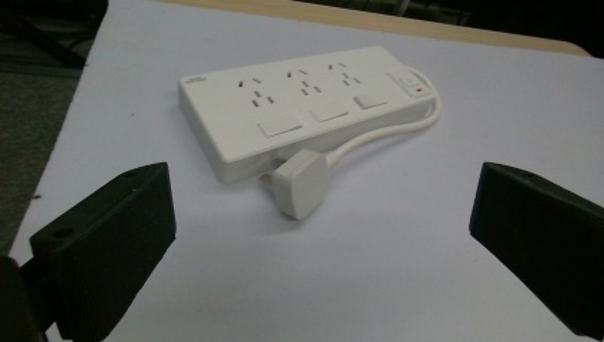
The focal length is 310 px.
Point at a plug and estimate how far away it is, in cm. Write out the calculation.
Location: (301, 177)
Endpoints: (276, 203), (327, 166)
Span in the image = sqrt((327 - 276)^2 + (203 - 166)^2) = 63 px
Physical span: about 4.0 cm
Depth = focal length * physical span / span in the image = 310 * 4.0 / 63 = 19.7 cm
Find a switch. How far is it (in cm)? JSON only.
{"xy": [285, 124], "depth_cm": 21.9}
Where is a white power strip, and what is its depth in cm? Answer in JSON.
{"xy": [271, 110], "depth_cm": 22.6}
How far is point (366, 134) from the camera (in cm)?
23.9
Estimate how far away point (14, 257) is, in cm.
15.3
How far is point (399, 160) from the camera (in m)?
0.259
